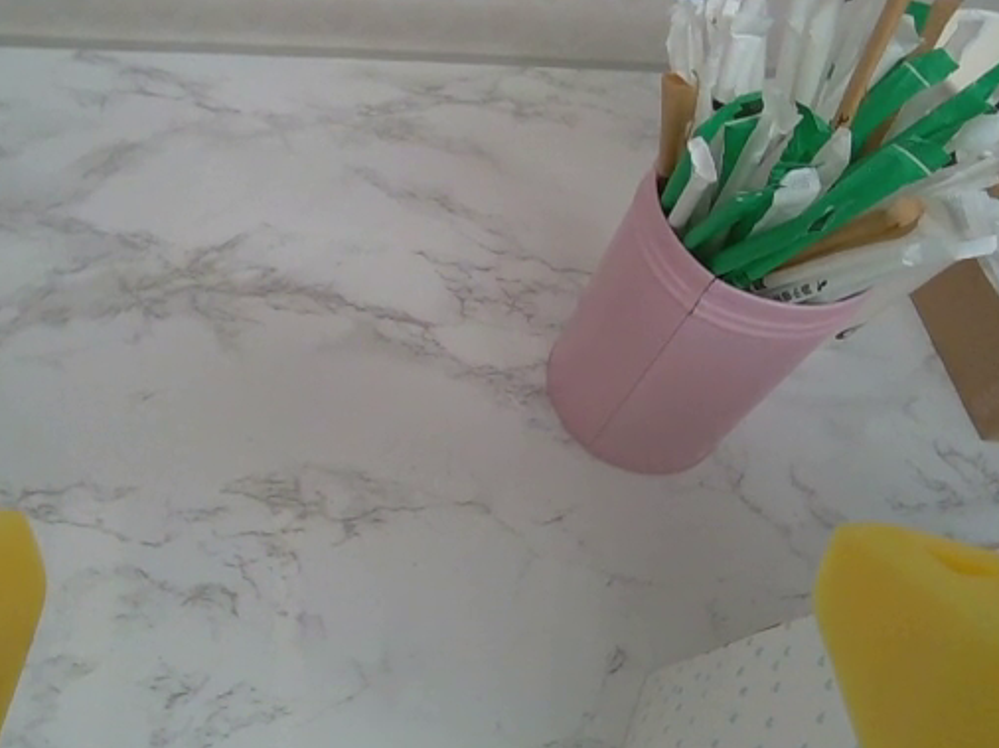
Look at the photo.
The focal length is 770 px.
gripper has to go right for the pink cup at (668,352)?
yes

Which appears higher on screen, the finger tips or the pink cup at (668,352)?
the pink cup at (668,352)

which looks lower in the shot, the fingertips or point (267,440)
the fingertips

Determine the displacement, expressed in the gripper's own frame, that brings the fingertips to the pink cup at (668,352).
10.1 cm to the right, 10.2 cm down and 21.6 cm forward

